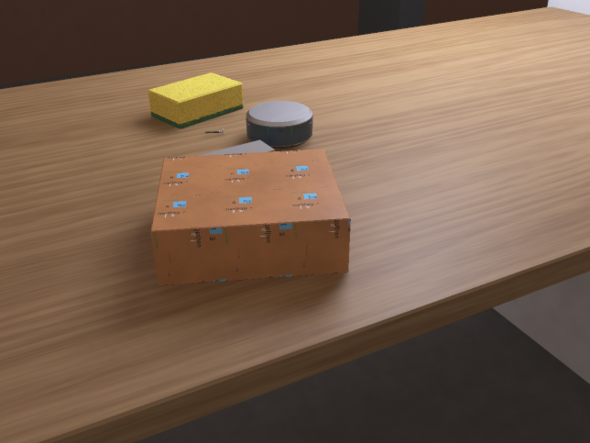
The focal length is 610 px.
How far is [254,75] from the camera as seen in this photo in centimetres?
102.2

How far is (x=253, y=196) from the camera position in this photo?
0.54 m

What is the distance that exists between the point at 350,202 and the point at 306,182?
9.4cm

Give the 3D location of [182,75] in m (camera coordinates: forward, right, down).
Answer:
(1.028, -0.190, -0.247)

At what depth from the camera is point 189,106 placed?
2.672 feet

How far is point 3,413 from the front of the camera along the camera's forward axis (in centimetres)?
39.6

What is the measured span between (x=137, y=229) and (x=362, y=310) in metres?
0.24

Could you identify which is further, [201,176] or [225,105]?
[225,105]

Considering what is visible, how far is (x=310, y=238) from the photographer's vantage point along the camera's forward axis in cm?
50.7

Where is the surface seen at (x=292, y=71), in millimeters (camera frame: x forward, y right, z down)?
(1042, -4, -257)

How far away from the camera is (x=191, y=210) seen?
51.5 cm

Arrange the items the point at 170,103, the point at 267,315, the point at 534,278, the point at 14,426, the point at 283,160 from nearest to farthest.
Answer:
the point at 14,426, the point at 267,315, the point at 534,278, the point at 283,160, the point at 170,103

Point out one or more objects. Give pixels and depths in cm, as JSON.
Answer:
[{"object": "box", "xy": [248, 217], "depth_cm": 50.4}, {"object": "can", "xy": [279, 124], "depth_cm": 74.2}, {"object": "sponge", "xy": [195, 100], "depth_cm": 81.8}]

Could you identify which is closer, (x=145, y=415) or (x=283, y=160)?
(x=145, y=415)

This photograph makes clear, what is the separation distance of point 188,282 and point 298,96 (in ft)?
1.59

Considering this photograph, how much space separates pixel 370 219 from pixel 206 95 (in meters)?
0.34

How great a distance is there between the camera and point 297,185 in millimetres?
553

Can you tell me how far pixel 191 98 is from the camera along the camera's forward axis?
2.668 ft
